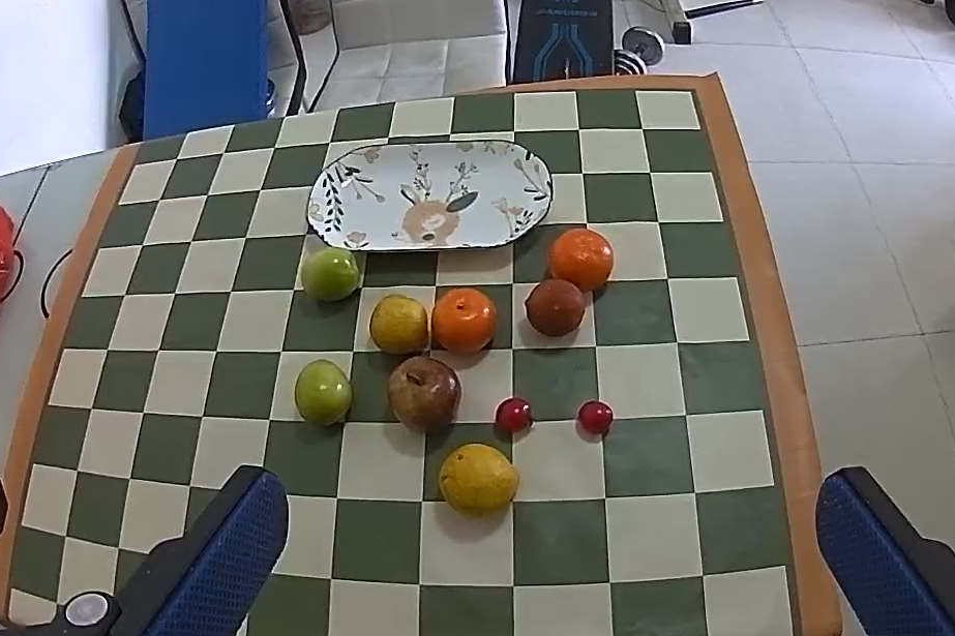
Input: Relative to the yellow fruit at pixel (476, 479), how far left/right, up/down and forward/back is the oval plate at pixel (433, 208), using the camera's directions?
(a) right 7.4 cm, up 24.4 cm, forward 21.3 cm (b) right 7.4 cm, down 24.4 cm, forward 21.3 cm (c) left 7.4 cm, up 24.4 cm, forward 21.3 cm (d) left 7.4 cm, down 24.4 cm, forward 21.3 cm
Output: (c) left 7.4 cm, up 24.4 cm, forward 21.3 cm
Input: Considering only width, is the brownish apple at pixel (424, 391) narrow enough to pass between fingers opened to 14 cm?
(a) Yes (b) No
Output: (a) Yes
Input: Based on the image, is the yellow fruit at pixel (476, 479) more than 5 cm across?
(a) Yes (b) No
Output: (a) Yes
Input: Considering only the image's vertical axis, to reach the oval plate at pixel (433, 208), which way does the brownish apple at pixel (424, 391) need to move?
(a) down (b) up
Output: (b) up
